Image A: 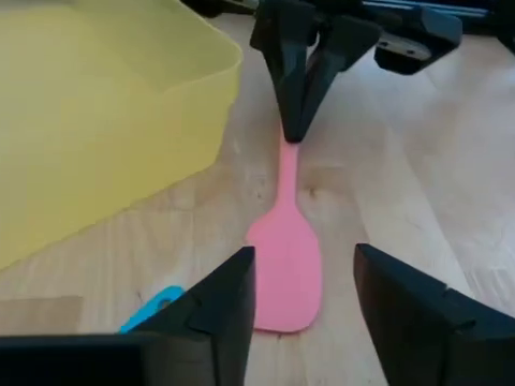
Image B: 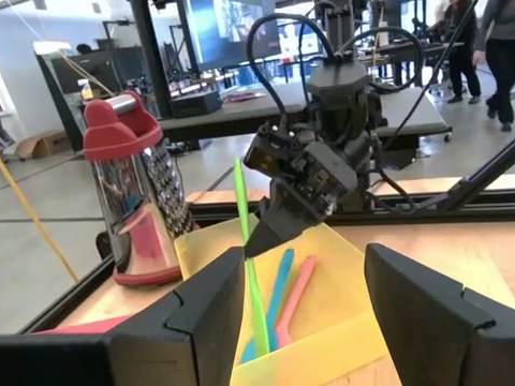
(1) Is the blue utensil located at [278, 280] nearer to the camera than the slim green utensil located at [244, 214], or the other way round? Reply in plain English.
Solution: Of the slim green utensil located at [244, 214] and the blue utensil located at [278, 280], the shallower in depth is the slim green utensil.
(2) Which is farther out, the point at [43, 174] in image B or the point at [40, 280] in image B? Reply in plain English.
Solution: Comparing the point at [40, 280] in image B and the point at [43, 174] in image B, the more distant object is the point at [43, 174] in image B.
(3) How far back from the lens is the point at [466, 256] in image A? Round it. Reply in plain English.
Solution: Looking through the camera, the point at [466, 256] in image A is about 0.18 m away.
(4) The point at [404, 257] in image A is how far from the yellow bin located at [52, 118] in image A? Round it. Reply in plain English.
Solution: The yellow bin located at [52, 118] in image A and the point at [404, 257] in image A sit about 0.22 m from each other.
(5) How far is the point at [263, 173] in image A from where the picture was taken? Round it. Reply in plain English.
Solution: The distance between the lens and the point at [263, 173] in image A is 0.21 m.
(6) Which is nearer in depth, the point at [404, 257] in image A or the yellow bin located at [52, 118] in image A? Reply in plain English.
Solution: Of the two, the point at [404, 257] in image A and the yellow bin located at [52, 118] in image A, the one nearest the camera is the point at [404, 257] in image A.
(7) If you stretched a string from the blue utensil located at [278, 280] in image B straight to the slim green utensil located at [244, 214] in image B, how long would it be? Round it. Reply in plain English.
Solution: The distance of the blue utensil located at [278, 280] in image B from the slim green utensil located at [244, 214] in image B is about 0.13 m.
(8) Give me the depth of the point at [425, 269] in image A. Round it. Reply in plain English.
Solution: The range from the camera to the point at [425, 269] in image A is 0.18 m.
